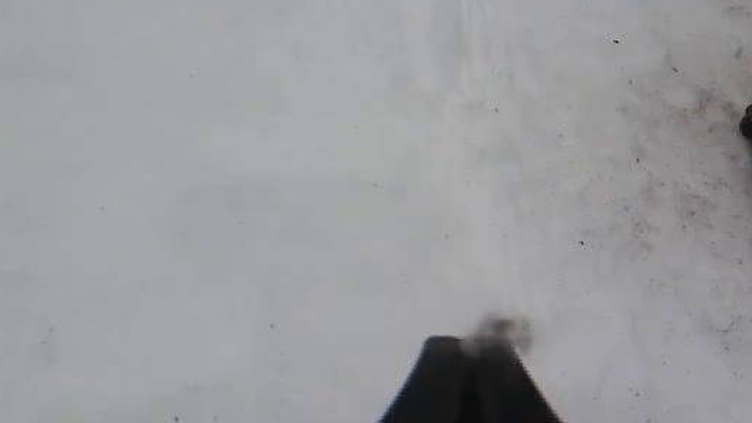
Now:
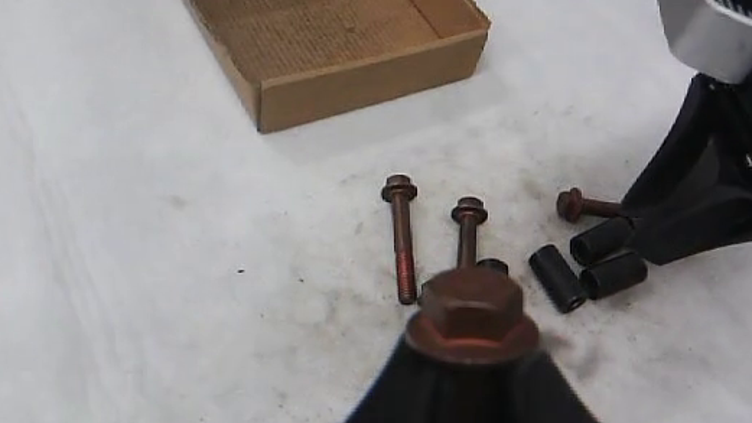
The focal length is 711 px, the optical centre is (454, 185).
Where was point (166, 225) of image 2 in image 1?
out of view
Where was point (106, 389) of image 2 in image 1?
[477, 77]
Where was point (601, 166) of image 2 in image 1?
out of view
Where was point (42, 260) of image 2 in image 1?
out of view
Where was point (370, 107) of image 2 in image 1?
out of view
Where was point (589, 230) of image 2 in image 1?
out of view
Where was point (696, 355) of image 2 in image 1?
out of view
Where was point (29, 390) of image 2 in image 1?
[412, 50]
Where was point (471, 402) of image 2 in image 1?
moved
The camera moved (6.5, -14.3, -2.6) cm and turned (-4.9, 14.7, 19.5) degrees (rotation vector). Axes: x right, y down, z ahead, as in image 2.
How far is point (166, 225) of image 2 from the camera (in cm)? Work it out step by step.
Same point in image 1: out of view, so can't triangulate
Depth ≈ 36.1 cm
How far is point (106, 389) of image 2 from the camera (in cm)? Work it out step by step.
Same point in image 1: (477, 77)
Lens distortion: small
Corrected for the turn = (477, 77) rotated by (4.9, -14.7, -19.5) degrees = (244, 40)
Disparity in y = 40 − 389 = -349 px
Pixels from centre = 40 − 185 = -145 px
Depth = (focal length × move down − pixels from centre × move ahead) ÷ disparity = (711 × (-14.3) − (-145) × (-2.6)) ÷ (-349) = (-10167.3 − 377) ÷ (-349) = -10544.3 ÷ (-349) = 30.2 cm
